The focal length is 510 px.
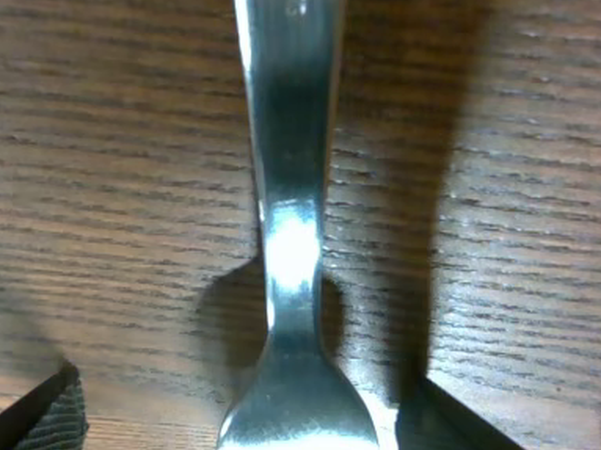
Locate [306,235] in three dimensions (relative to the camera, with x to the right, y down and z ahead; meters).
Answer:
(0.001, 0.001, 0.070)

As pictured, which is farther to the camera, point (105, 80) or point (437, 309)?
point (437, 309)

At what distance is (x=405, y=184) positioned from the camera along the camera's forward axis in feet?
0.232

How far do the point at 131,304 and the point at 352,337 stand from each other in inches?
1.47

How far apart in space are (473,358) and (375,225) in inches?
1.43

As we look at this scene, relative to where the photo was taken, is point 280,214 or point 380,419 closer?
point 280,214

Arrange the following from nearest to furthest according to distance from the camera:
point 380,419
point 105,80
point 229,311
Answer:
1. point 105,80
2. point 229,311
3. point 380,419

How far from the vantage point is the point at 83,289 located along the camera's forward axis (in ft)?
0.252

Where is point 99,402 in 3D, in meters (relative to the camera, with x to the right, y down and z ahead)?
(-0.039, 0.034, 0.094)

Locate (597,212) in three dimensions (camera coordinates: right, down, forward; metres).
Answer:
(0.041, -0.002, 0.077)

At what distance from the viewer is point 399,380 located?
0.317 feet

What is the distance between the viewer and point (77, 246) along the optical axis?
0.072 m

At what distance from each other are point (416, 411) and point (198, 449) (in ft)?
0.156

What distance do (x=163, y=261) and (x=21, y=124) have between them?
1.09 inches

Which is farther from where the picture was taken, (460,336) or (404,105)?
(460,336)

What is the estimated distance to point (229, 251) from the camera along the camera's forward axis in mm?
75

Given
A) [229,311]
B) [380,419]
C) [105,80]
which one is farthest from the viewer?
[380,419]

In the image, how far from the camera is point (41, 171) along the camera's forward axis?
2.51 inches

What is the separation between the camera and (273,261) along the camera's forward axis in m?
0.072

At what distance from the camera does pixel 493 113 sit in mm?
66

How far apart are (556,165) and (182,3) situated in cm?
5.2

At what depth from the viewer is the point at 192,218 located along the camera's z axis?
0.232 ft

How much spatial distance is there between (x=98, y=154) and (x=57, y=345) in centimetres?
4.0
